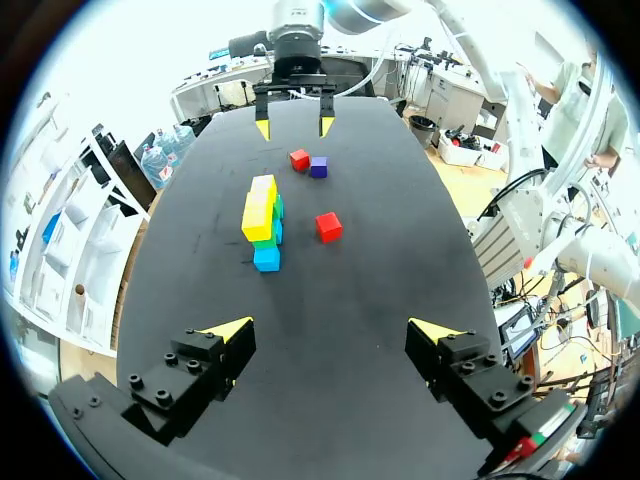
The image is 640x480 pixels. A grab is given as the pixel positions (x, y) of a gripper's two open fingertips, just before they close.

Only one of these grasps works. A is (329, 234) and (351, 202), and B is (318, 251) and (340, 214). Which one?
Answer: B

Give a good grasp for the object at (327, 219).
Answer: [[312, 236], [343, 225]]

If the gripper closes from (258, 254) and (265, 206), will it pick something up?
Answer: No

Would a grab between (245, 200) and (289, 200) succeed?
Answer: Yes

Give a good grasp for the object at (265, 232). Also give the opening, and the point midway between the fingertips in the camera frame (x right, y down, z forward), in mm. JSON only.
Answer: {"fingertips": [[239, 219], [288, 211]], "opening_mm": 71, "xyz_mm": [-91, -41, 279]}

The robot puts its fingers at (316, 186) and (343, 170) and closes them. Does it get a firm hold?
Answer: No

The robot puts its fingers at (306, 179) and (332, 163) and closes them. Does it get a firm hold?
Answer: Yes

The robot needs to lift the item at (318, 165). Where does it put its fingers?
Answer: [[307, 171], [332, 170]]

